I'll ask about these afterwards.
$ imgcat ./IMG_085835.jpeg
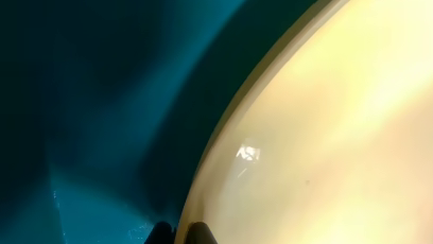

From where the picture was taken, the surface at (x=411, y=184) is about 4.3 inches away.
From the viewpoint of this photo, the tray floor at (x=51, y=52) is 2.8 inches away.
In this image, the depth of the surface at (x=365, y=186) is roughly 4.1 inches.
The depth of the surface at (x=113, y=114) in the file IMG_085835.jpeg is 3.2 inches.
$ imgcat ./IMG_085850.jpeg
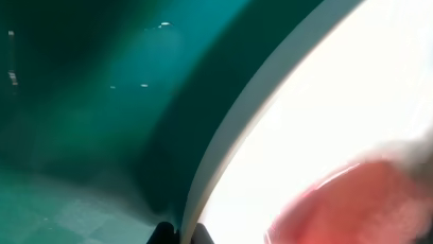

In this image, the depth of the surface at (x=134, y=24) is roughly 2.7 inches.
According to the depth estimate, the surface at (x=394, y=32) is 3.5 inches from the camera.
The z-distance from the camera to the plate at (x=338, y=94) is 3.7 inches.
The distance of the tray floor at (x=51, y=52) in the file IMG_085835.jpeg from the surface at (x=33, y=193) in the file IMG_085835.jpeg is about 1.6 inches.
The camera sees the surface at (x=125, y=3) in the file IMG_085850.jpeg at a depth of 2.6 inches.
